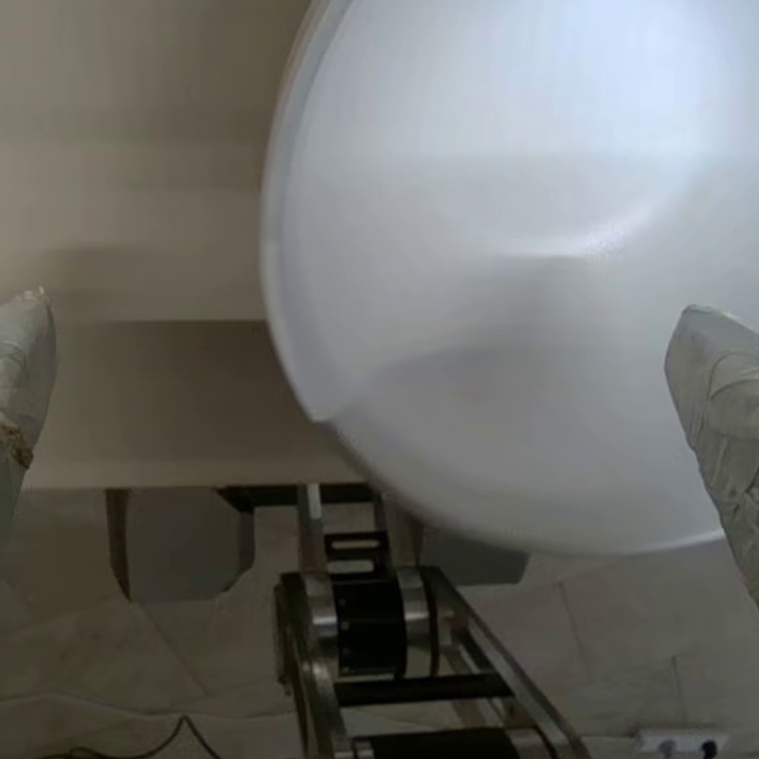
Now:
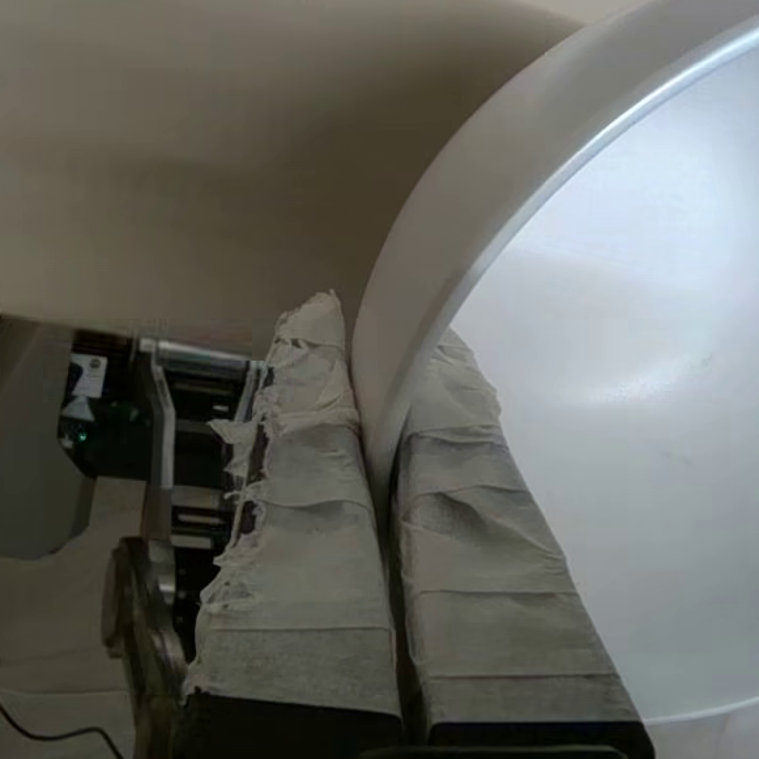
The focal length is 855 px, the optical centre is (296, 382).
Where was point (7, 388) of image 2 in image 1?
hidden
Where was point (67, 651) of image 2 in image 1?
[266, 675]
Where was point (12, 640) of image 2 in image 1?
[213, 671]
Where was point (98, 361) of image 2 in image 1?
hidden
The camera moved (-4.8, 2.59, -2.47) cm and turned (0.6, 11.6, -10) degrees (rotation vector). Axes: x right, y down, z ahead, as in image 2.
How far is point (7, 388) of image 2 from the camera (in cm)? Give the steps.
Match in image 1: hidden, so can't triangulate
Depth by eye ≈ 98.8 cm
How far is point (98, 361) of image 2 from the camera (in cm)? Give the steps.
Match in image 1: hidden, so can't triangulate
Depth by eye ≈ 102.6 cm
